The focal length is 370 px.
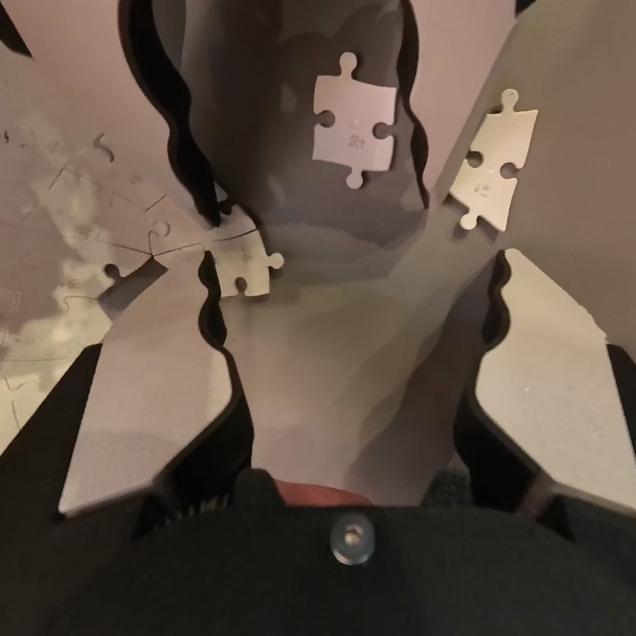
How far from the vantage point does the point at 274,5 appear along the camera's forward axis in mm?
112

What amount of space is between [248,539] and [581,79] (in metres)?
0.153

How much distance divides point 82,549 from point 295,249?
10.2cm

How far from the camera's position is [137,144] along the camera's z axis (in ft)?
0.298

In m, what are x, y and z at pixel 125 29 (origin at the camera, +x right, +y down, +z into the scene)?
(-0.036, -0.054, 0.068)

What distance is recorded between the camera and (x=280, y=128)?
0.411 ft

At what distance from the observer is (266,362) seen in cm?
15.7

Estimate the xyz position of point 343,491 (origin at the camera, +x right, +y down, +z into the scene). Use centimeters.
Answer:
(1.3, 7.2, 16.9)

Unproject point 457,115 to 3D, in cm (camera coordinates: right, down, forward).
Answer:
(3.3, -4.7, 7.9)

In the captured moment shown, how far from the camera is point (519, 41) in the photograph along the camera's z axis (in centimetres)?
10.6

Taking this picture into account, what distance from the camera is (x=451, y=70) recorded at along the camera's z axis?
0.230ft

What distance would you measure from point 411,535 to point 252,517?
2.1 cm

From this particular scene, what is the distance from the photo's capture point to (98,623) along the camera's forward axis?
4.9cm

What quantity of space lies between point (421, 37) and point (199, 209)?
0.248 feet

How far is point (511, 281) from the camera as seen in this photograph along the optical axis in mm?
99

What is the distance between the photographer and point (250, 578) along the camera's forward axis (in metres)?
0.050
